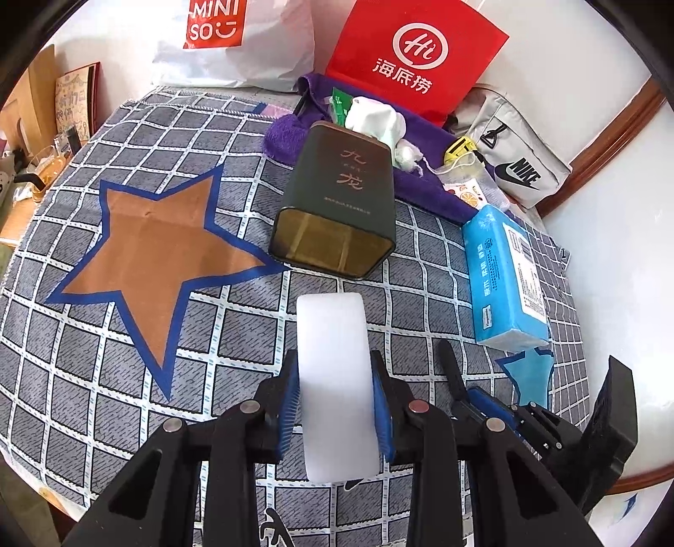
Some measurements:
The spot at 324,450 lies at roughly 3 in from the camera.
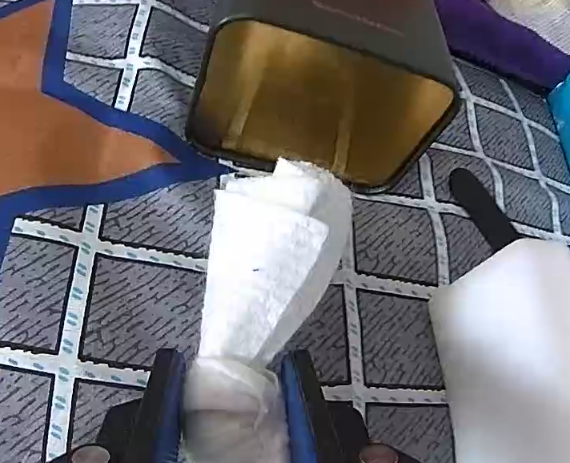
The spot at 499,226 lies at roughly 8 in from the camera.
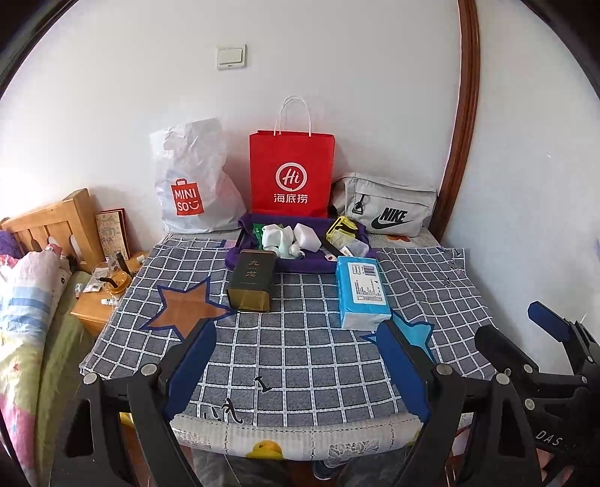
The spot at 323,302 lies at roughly 18 in from the camera.
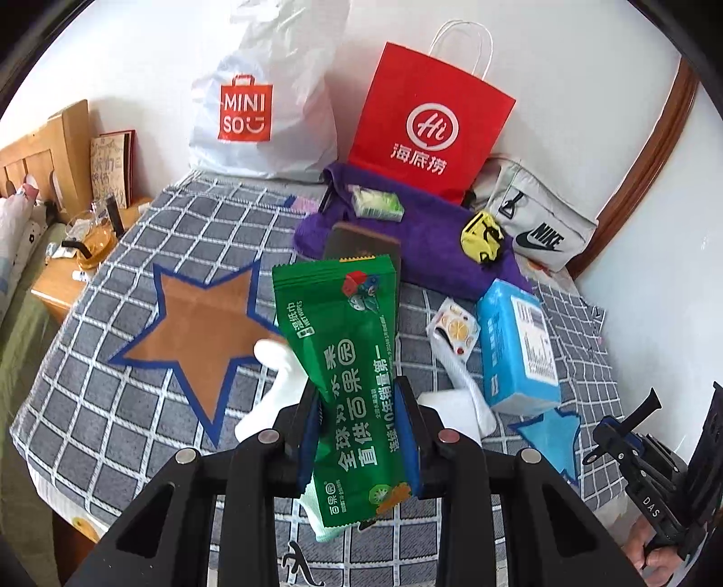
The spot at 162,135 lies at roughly 17 in from the camera.
